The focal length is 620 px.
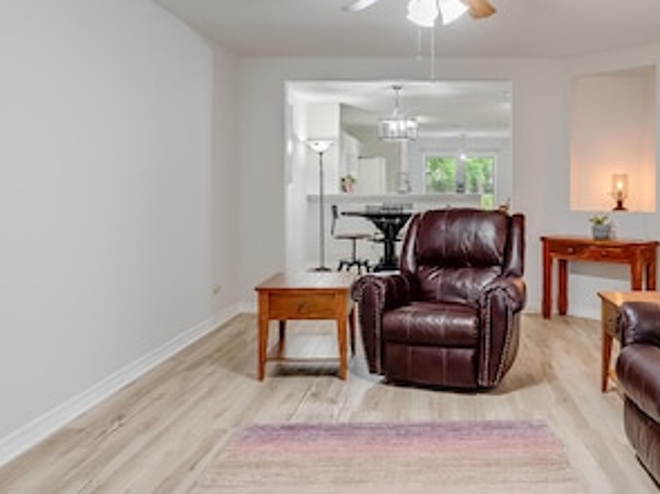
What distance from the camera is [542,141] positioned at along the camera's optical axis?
18.3ft

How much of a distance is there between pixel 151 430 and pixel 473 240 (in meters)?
2.20

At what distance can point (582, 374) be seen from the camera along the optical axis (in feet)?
12.6

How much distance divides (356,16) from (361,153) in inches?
318

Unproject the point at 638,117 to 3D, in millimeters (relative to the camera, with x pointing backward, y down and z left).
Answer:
(-5494, -1244, -2975)

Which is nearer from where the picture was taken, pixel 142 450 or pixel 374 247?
pixel 142 450

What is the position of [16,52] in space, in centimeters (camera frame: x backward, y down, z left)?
(-302, -91, 140)

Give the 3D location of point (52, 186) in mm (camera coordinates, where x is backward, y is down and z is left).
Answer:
(-3331, -321, 1346)

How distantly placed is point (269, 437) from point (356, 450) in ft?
1.50

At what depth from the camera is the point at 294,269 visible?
780cm

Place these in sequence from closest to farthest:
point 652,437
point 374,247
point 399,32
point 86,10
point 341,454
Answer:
point 652,437
point 341,454
point 86,10
point 399,32
point 374,247

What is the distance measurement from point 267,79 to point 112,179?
2.46 m

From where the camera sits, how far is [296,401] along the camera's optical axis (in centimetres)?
363

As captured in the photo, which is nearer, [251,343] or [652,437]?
[652,437]

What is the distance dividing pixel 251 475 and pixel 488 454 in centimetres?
102

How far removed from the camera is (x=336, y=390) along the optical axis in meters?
3.79

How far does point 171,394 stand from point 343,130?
25.1 ft

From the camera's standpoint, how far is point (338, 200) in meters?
8.83

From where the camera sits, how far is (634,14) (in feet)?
13.2

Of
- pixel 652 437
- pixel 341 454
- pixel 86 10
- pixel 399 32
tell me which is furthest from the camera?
pixel 399 32

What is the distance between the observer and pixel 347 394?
146 inches

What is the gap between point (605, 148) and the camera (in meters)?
5.58

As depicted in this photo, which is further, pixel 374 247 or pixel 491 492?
pixel 374 247
